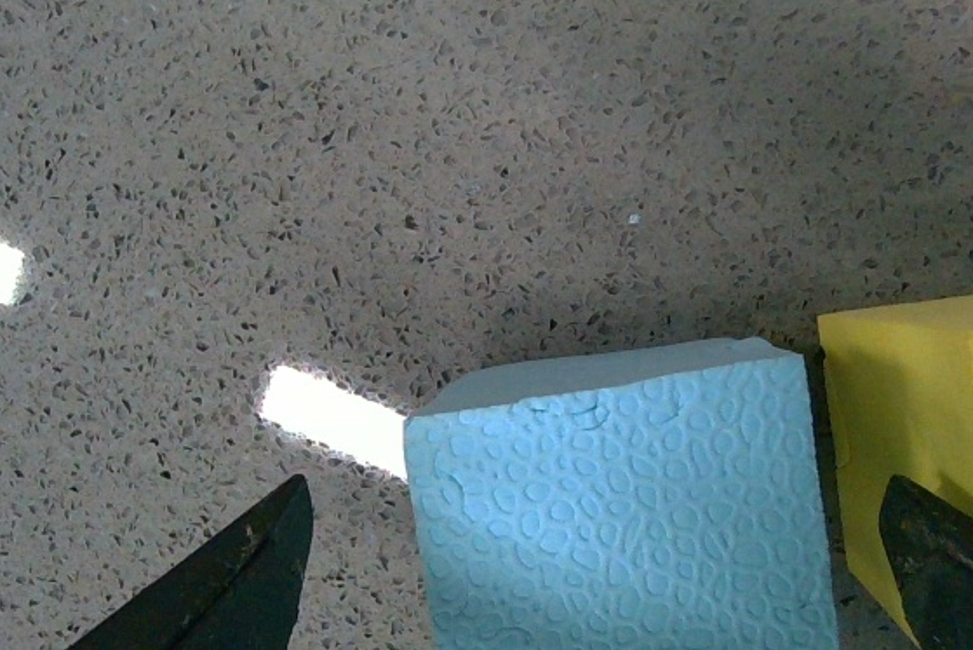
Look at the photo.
**Question:** How far left or right of the fingertips is the blue block? (in centimetres)
**Answer:** Right by 0.6 centimetres

